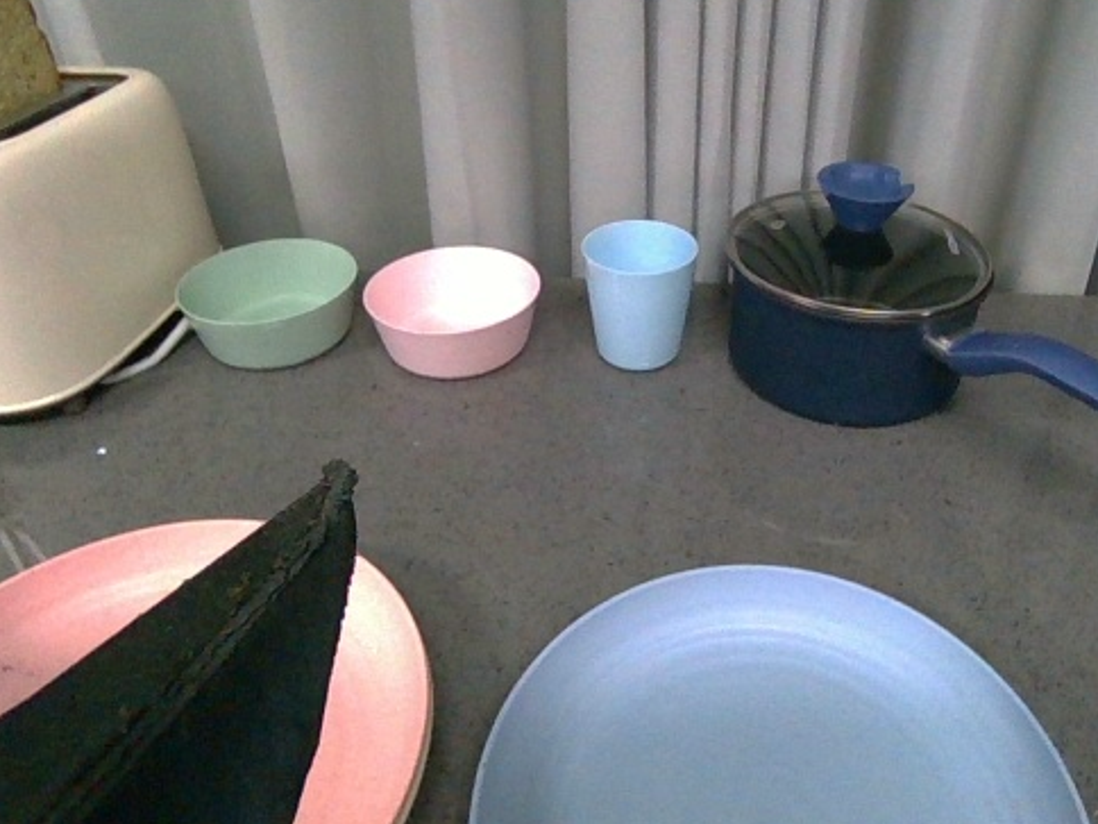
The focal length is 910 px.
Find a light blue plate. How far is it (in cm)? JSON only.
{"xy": [731, 700], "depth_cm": 38.8}
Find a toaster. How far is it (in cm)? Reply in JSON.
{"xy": [66, 223], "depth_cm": 53.4}
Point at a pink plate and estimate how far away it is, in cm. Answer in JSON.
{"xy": [5, 643], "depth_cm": 38.1}
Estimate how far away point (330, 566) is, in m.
0.09
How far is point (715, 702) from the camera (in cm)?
38.6
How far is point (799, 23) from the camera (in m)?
0.61
